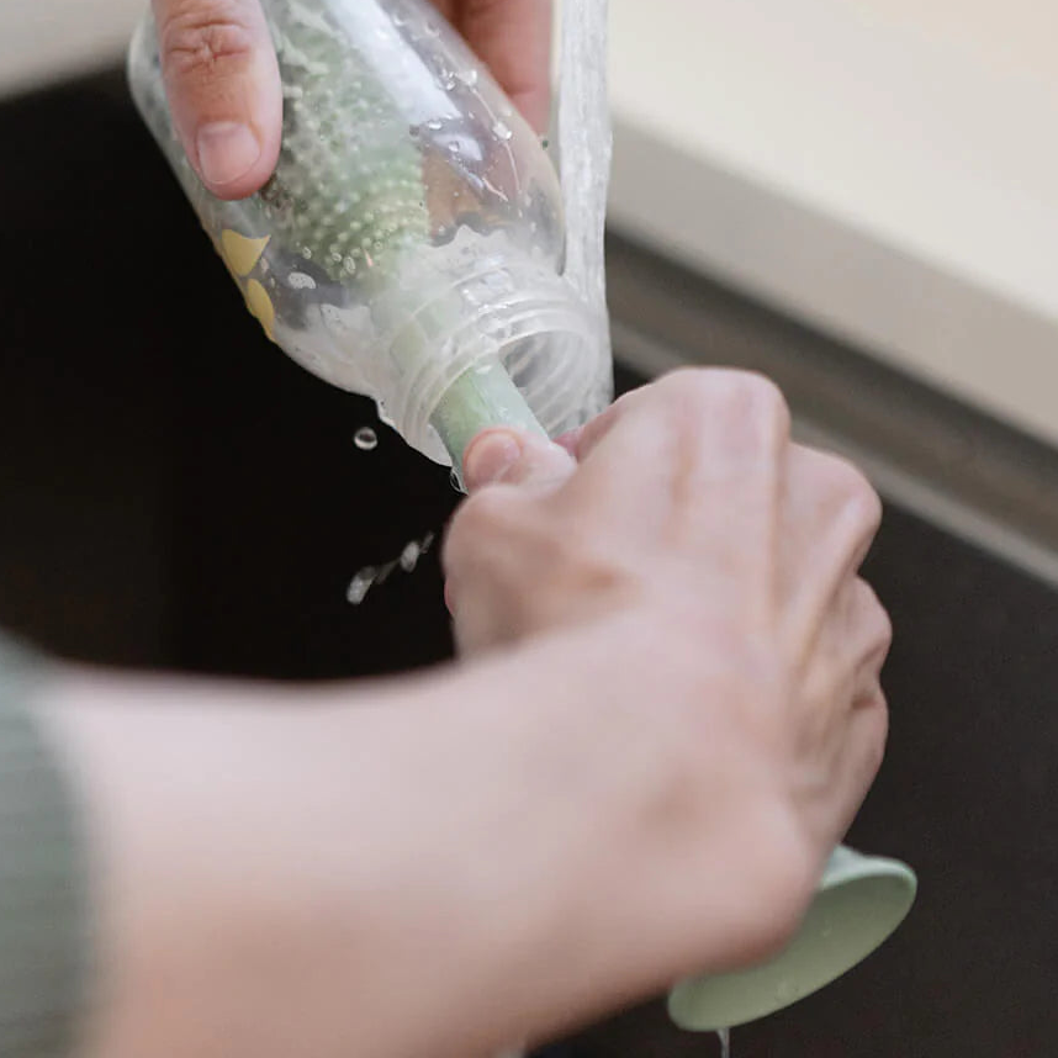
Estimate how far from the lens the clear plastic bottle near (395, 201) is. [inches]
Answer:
23.4
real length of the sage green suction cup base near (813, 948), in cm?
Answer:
4.7
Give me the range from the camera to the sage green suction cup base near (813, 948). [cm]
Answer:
51.6
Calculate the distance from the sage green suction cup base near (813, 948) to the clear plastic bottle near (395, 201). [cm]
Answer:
17.1
